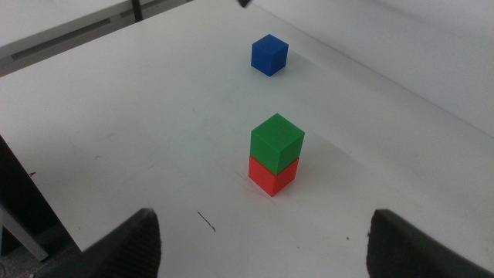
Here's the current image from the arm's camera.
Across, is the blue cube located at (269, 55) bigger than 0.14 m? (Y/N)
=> N.
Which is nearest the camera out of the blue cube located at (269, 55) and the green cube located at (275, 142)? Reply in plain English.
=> From the camera's viewpoint, the closer of the blue cube located at (269, 55) and the green cube located at (275, 142) is the green cube.
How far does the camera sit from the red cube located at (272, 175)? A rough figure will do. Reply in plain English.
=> The depth of the red cube located at (272, 175) is 0.47 m.
